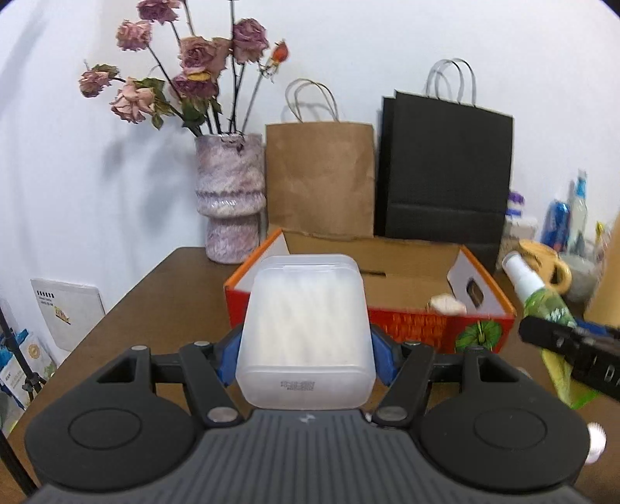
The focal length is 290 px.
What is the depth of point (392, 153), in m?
0.452
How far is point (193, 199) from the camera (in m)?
0.609
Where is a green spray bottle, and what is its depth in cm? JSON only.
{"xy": [541, 301], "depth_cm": 14.6}
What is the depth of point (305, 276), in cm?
15.5
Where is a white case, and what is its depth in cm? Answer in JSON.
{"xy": [306, 343], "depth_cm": 11.9}
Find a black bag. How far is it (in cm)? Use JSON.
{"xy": [444, 154], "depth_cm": 44.5}
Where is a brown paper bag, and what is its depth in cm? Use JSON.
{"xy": [319, 165], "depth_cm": 51.2}
